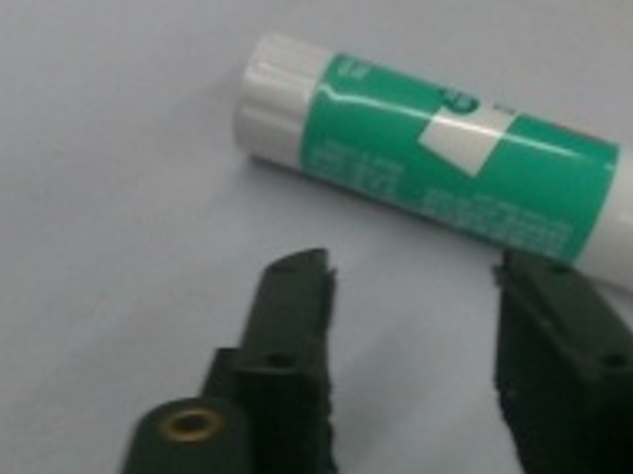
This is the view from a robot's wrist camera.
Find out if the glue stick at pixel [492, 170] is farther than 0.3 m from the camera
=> No
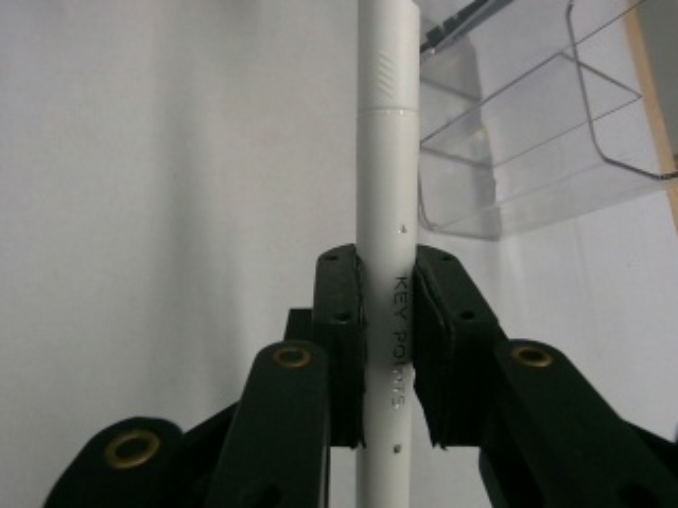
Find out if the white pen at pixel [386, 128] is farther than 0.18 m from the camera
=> No
